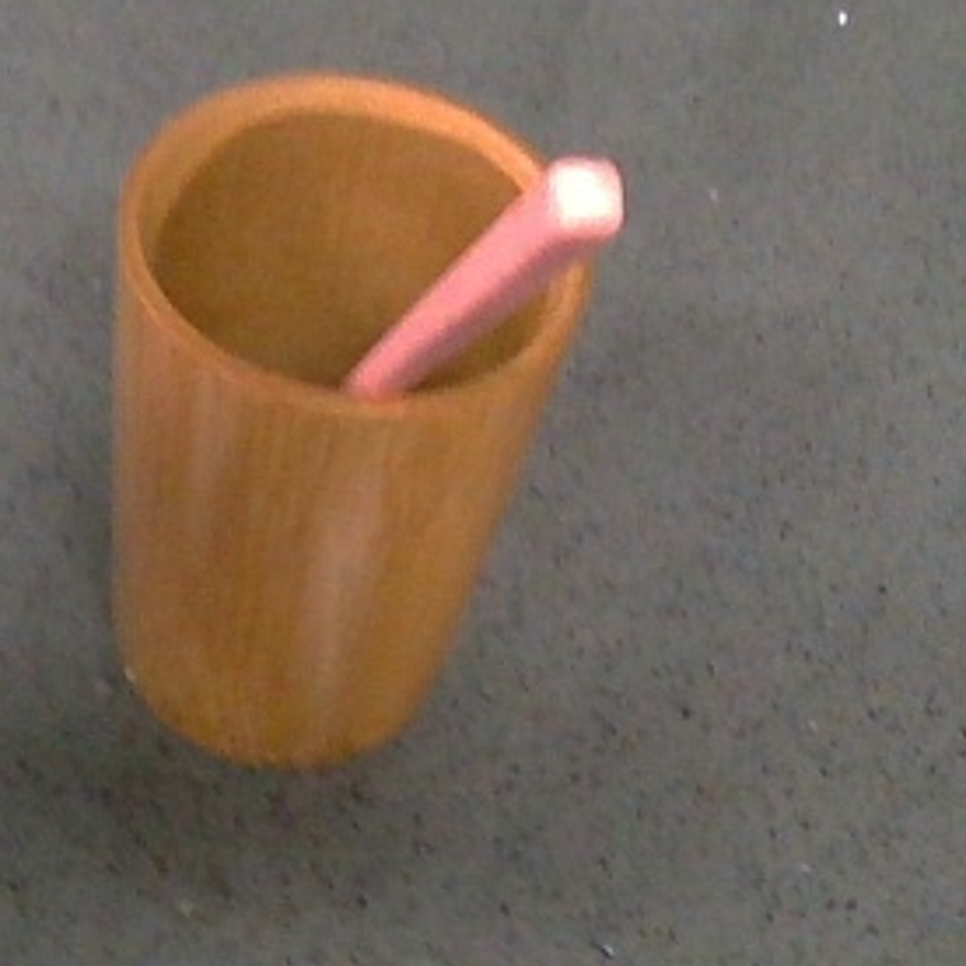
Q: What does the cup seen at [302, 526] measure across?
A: That'd be about 6.9 centimeters.
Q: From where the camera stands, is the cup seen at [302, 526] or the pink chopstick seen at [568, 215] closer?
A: That would be the pink chopstick.
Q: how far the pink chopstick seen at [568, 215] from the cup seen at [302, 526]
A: Roughly 10.2 centimeters in a straight line.
